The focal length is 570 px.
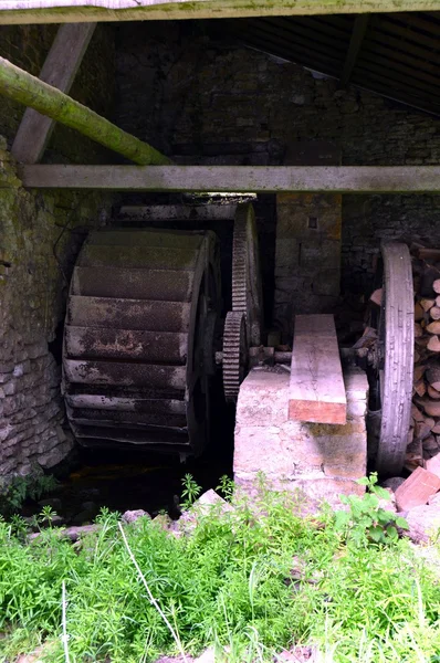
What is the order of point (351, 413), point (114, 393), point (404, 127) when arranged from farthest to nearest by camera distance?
point (404, 127) → point (114, 393) → point (351, 413)

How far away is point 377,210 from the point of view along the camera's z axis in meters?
7.21

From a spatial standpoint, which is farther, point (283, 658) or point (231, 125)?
point (231, 125)

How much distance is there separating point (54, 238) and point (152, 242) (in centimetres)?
86

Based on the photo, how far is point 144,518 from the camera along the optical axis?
2.73m

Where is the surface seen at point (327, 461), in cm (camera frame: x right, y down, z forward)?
(60, 72, 316)

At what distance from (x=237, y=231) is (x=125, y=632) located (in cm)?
335

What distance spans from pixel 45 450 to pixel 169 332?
1.45m

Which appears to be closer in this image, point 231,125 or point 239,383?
point 239,383

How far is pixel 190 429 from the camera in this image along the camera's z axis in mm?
4836

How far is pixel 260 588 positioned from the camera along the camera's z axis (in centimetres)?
222

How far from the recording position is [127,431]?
496cm

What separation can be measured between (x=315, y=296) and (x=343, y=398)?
3296 millimetres

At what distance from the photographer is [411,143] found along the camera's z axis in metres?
6.93

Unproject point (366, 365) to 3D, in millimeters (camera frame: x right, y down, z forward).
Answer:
(1041, 240, 4023)

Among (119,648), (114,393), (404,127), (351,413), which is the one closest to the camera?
(119,648)

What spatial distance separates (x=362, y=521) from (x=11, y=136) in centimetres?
374

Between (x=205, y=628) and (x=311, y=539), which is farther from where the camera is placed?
(x=311, y=539)

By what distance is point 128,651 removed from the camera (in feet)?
6.71

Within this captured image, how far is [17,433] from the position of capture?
434 cm

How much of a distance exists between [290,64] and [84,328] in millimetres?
4465

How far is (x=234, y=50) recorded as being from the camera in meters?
7.10

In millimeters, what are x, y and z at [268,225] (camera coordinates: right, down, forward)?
(613, -1347, 7223)
